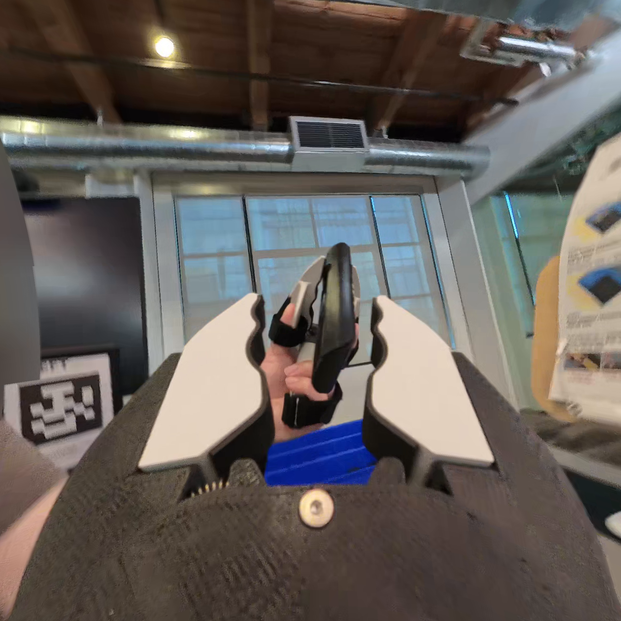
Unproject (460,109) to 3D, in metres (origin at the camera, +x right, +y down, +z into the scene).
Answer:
(1.742, -2.311, 3.200)

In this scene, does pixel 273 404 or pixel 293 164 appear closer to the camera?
pixel 273 404

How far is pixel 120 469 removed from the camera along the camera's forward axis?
6.2 cm

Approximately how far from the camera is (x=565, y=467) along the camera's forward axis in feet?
1.51

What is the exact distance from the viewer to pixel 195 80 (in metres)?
2.48

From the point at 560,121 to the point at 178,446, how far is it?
346.8cm

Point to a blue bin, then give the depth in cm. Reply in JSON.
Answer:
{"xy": [320, 452], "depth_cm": 53.6}

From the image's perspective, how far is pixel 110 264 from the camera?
4.458ft

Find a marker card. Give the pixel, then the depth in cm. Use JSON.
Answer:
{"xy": [60, 404], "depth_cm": 72.2}

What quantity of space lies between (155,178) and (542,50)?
3.36 m

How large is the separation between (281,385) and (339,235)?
3256mm

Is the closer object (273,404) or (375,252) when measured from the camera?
(273,404)

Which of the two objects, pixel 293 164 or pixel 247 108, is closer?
pixel 293 164

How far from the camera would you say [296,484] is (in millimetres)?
513

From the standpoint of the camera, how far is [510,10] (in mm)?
1620

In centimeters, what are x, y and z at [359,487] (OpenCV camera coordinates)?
(0.9, 3.4, 5.3)

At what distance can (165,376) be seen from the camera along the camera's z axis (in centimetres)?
8.5

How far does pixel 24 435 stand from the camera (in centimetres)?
66.8

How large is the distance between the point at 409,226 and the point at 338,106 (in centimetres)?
157.0
